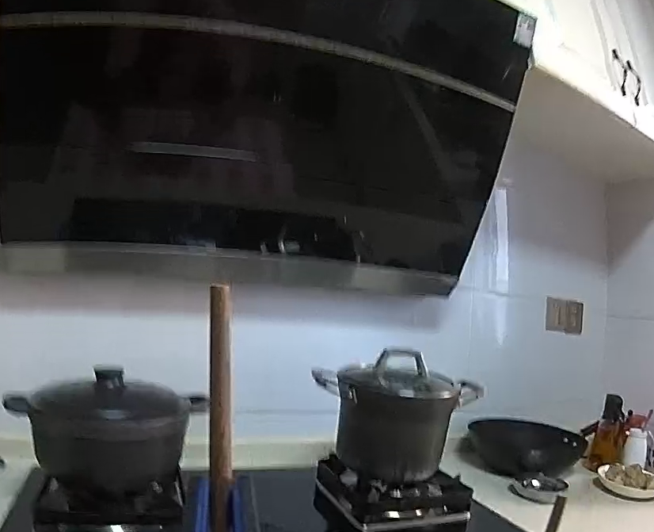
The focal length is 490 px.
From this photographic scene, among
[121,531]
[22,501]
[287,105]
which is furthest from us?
[287,105]

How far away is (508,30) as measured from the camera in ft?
2.64

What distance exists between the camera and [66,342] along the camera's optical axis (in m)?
0.83

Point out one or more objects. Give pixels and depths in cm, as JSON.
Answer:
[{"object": "brown wooden chopstick", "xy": [218, 390], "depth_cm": 14.1}]

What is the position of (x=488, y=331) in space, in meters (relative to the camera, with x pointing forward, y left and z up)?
(1.209, -0.418, -0.150)

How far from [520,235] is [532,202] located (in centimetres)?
11.3

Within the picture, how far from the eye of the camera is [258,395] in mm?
974

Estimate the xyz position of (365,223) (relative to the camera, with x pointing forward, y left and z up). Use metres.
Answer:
(0.912, -0.073, 0.079)

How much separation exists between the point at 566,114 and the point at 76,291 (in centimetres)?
115.1

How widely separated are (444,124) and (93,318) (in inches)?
29.65

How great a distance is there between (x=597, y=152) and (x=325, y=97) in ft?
2.90

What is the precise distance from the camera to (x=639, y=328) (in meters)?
1.28

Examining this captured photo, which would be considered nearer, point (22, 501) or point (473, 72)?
point (22, 501)

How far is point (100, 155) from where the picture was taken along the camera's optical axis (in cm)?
70.3

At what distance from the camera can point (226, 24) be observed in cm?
67.3

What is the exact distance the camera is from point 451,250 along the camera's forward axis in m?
1.00

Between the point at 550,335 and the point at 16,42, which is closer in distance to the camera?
the point at 16,42

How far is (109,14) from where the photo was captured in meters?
0.61
